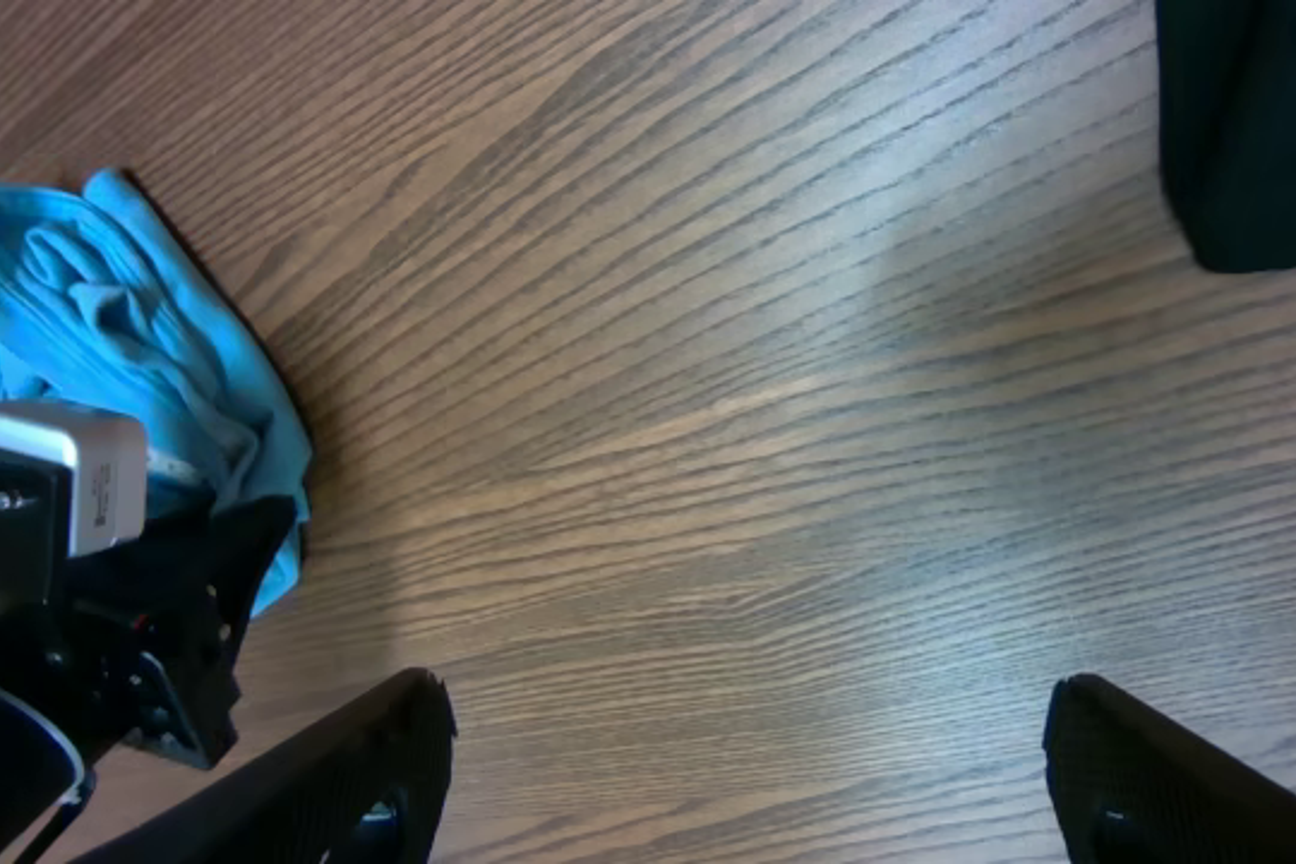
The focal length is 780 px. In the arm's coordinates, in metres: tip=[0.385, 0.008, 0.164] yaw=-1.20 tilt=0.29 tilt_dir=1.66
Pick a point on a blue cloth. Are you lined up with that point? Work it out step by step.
Blue cloth: pixel (116, 334)
Where the gripper would land: (896, 362)
Offset right in the picture ≈ -0.310 m
Offset up in the picture ≈ -0.006 m, after correcting for the viewing angle (in raw pixels, the point is above the landing spot)
Picture right, in the arm's axes = (cos(yaw), sin(yaw)) = (cos(-1.20), sin(-1.20)) = (0.362, -0.932)
Picture up, in the arm's axes = (-sin(yaw), cos(yaw)) = (0.932, 0.362)
Move = offset right * picture right + offset up * picture up = -0.310 * (0.362, -0.932) + (-0.006) * (0.932, 0.362) = (-0.118, 0.287) m
New position = tip + move = (0.385, 0.008) + (-0.118, 0.287) = (0.267, 0.295) m
Length of the move = sqrt((-0.118)^2 + 0.287^2) = 0.310 m
Lined up (within 0.02 m)? 0.310 >= 0.02, so no
